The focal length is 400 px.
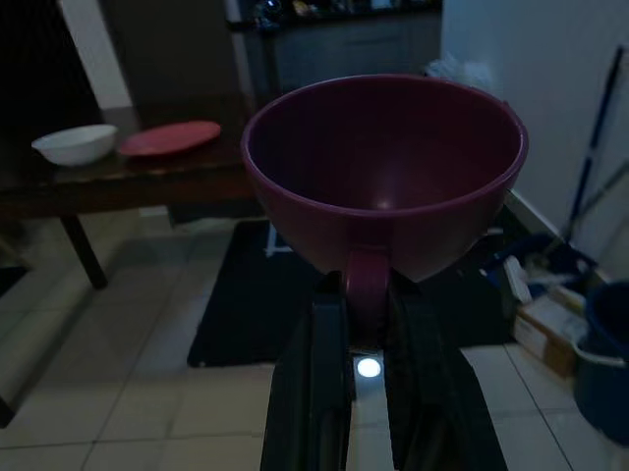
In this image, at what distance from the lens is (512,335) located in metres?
1.08

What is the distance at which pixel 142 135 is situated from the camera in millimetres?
843

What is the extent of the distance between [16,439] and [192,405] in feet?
1.43

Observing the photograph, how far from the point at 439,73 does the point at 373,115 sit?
1.83 meters

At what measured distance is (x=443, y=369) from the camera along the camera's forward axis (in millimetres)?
71

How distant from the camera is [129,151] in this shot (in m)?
0.77

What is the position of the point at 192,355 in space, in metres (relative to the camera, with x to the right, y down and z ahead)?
(-0.358, 0.367, 1.172)

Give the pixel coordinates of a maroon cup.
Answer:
(383,167)

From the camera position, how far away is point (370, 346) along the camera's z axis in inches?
3.80

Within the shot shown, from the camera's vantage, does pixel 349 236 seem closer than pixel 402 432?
No

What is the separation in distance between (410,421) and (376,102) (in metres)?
0.12

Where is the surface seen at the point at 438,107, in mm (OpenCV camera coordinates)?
(48, -48, 154)

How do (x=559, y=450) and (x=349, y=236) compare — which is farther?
(x=559, y=450)

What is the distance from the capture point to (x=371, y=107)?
0.16 metres

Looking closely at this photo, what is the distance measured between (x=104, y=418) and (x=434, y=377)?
1.19 metres

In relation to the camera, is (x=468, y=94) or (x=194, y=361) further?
(x=194, y=361)

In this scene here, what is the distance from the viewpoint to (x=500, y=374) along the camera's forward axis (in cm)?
98.2

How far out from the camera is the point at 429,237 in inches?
4.02
